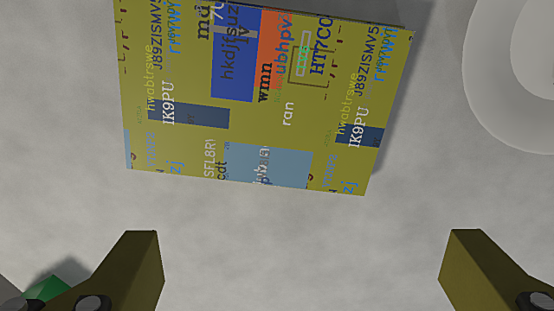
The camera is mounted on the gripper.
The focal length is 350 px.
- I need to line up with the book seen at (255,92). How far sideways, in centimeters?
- 2.1 centimeters left, more or less.
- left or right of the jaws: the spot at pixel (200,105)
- I'm going with left.
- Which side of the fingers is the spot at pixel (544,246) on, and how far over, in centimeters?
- Should be 27.5 centimeters right.
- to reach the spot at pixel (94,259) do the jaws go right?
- No.
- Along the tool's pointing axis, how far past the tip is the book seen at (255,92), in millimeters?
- About 182 millimeters along the axis.
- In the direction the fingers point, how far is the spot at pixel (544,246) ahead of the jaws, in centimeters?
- Approximately 20.6 centimeters.
